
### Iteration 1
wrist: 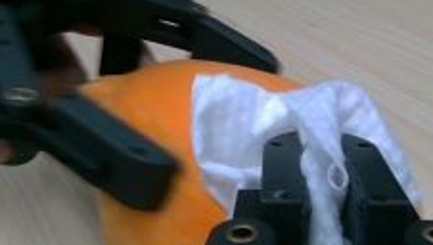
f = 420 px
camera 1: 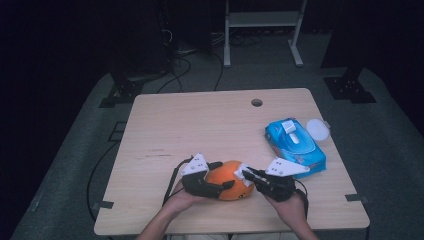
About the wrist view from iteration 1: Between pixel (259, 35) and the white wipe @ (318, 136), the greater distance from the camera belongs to pixel (259, 35).

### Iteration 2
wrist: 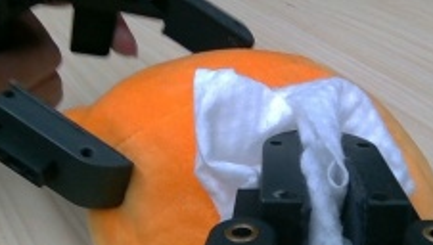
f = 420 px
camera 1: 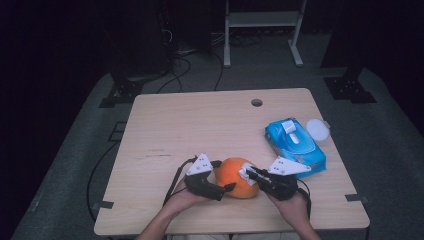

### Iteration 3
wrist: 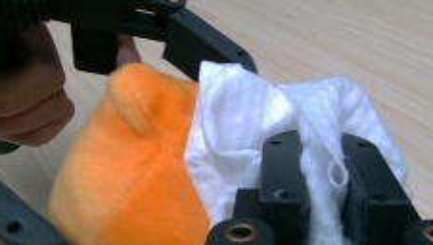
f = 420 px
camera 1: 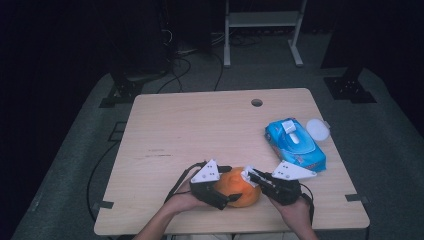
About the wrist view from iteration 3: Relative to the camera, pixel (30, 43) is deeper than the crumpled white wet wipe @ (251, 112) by 0.077 m.
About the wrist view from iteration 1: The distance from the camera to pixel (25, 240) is 0.251 m.
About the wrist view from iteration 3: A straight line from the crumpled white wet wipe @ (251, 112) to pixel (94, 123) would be 0.046 m long.
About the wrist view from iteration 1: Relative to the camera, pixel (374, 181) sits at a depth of 0.078 m.
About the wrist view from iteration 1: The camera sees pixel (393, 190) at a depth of 0.074 m.
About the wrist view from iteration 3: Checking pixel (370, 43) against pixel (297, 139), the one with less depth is pixel (297, 139).
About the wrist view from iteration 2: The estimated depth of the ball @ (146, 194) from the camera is 0.106 m.
